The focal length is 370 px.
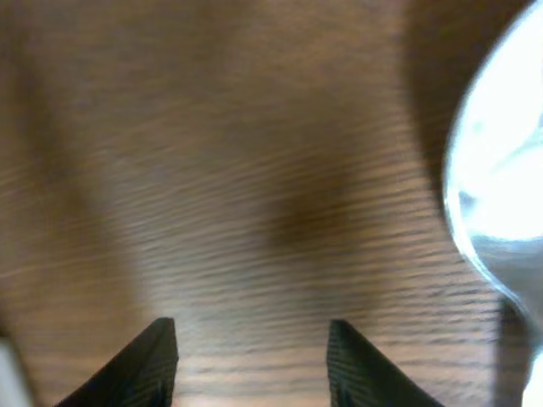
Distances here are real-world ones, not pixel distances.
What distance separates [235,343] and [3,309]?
4.44 inches

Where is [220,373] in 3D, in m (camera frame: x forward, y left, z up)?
(0.122, 0.017, -0.057)

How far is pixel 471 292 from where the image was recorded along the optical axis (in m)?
0.09

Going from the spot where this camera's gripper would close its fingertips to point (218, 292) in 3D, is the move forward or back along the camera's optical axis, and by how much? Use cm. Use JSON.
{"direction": "forward", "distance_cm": 2.0}

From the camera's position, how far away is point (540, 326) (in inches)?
3.47

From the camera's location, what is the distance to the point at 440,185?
88 mm

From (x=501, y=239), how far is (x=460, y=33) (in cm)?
4.6

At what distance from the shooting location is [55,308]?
0.467 feet

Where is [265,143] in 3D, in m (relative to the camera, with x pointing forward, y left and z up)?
(0.099, 0.002, 0.016)

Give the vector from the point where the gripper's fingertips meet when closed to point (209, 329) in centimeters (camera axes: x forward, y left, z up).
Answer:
(2.5, 1.4, -0.7)

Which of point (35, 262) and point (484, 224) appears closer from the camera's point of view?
point (484, 224)

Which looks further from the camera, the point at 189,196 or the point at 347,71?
the point at 189,196

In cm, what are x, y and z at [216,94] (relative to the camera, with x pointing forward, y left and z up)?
(10.0, 1.5, 3.0)

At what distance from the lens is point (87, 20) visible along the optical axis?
0.353ft

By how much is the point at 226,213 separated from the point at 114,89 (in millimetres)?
52

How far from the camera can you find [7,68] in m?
0.12

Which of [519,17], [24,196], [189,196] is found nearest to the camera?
[519,17]

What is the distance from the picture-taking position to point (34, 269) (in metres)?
0.14

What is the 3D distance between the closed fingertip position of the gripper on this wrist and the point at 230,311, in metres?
0.02

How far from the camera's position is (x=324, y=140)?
3.71 inches

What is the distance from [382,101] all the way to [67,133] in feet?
0.33

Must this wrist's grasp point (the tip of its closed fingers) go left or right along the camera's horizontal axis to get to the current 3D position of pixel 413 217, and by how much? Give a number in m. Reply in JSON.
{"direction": "right", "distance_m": 0.041}

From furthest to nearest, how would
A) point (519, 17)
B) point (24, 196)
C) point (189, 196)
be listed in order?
point (24, 196)
point (189, 196)
point (519, 17)

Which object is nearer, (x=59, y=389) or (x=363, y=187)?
(x=363, y=187)

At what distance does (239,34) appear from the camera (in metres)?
0.09

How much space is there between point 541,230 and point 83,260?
138 millimetres

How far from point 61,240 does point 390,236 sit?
115 millimetres
